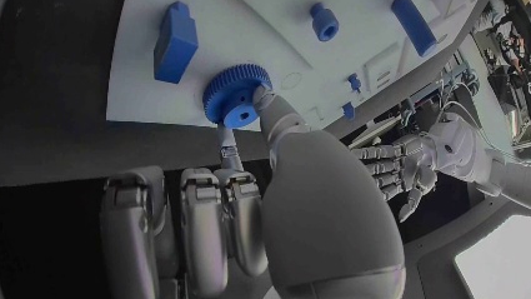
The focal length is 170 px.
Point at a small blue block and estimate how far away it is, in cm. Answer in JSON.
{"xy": [175, 46], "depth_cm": 5.3}
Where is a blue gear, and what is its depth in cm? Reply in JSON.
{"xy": [228, 96], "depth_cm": 12.4}
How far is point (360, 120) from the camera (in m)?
0.522
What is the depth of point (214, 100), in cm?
12.0
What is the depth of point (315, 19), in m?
0.074
